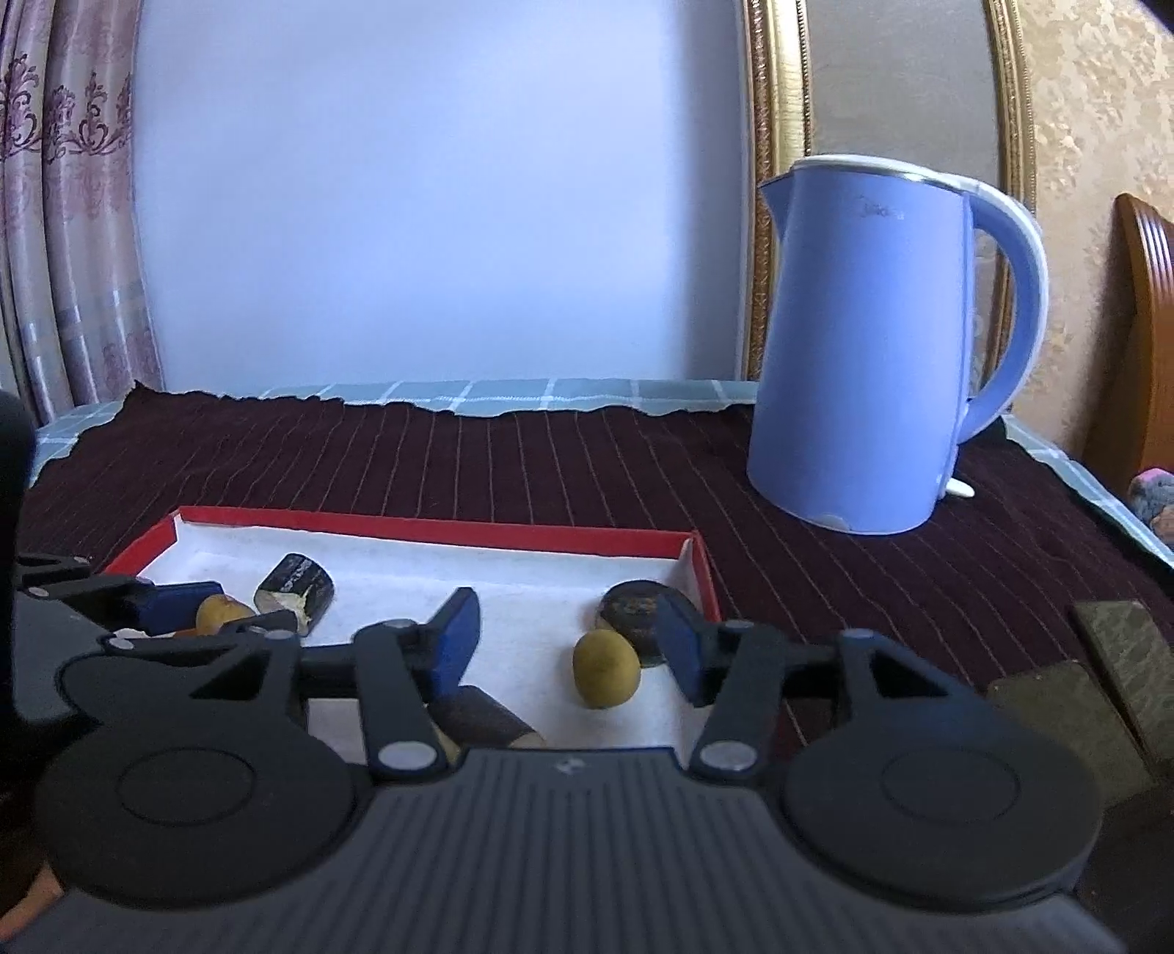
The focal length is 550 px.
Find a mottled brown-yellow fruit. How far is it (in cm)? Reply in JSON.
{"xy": [605, 664], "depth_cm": 20.1}
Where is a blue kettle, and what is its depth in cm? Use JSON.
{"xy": [866, 409], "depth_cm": 29.6}
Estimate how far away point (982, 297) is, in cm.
55.6
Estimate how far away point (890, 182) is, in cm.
24.1
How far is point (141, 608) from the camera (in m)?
0.14
